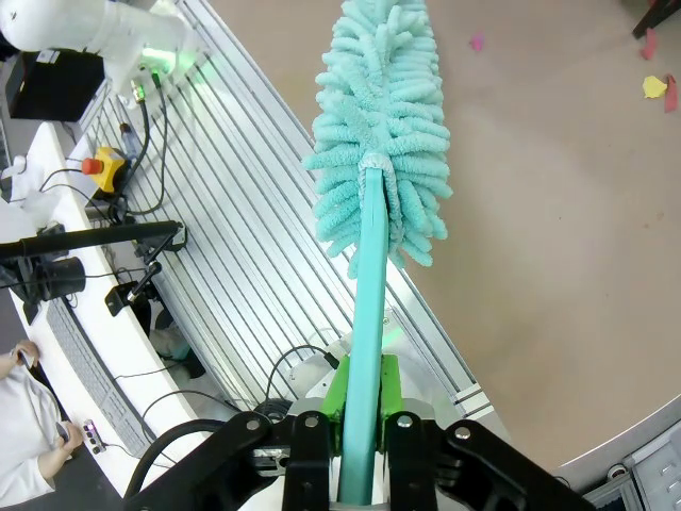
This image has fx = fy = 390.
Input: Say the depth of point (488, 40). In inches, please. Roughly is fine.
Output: 13 inches.
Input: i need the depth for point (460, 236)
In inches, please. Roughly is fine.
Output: 16 inches.
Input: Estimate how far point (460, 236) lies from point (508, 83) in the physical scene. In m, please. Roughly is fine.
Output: 0.17 metres.
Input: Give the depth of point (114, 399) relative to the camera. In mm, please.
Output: 757 millimetres.
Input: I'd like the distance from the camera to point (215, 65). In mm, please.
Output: 616 millimetres.
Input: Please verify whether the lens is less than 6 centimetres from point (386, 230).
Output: No.
